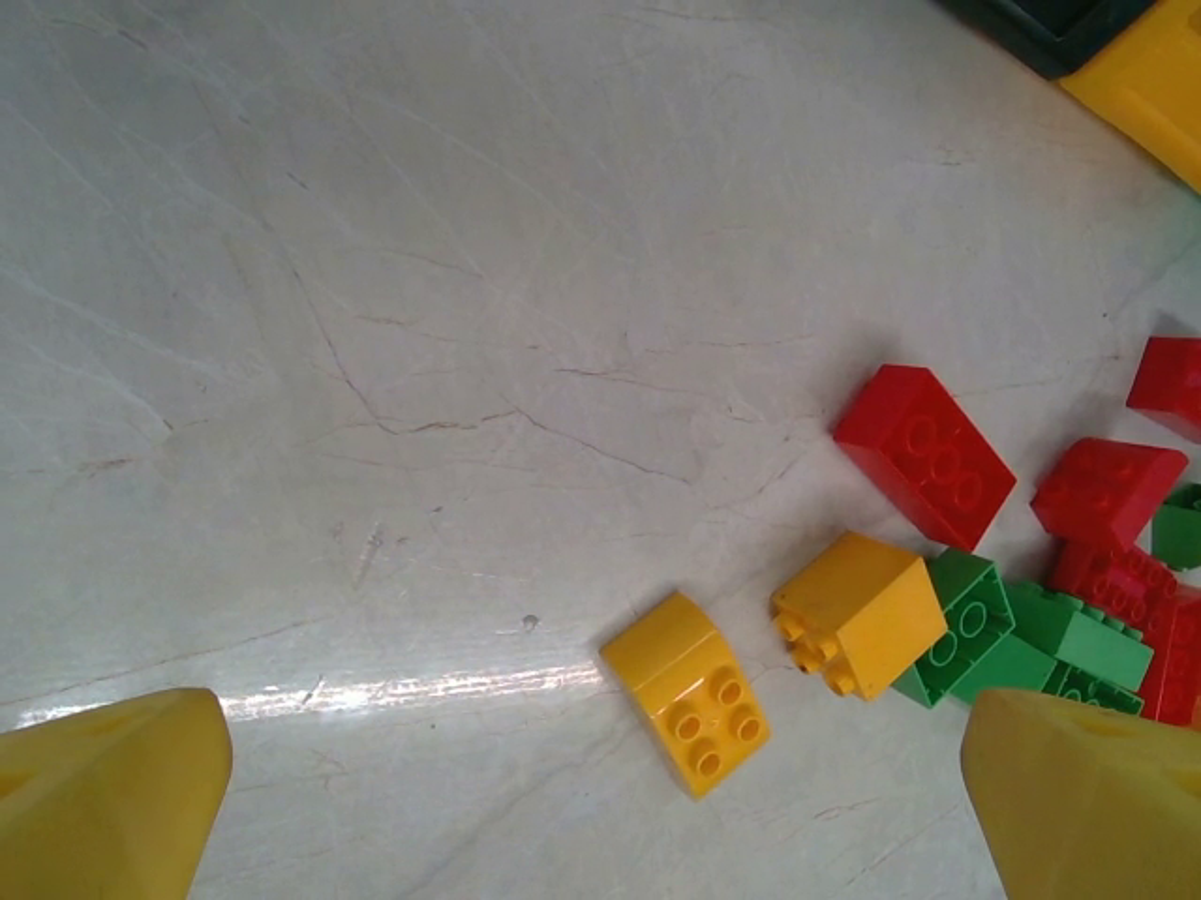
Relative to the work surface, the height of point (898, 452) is 2.2 centimetres.
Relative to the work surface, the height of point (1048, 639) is 2.7 centimetres.
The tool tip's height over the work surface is 11.0 centimetres.
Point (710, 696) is 2.0 centimetres above the work surface.
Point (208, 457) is 0.0 centimetres above the work surface.
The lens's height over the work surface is 18.6 centimetres.
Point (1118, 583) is 1.9 centimetres above the work surface.
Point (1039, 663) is 2.9 centimetres above the work surface.
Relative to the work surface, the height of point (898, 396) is 1.8 centimetres.
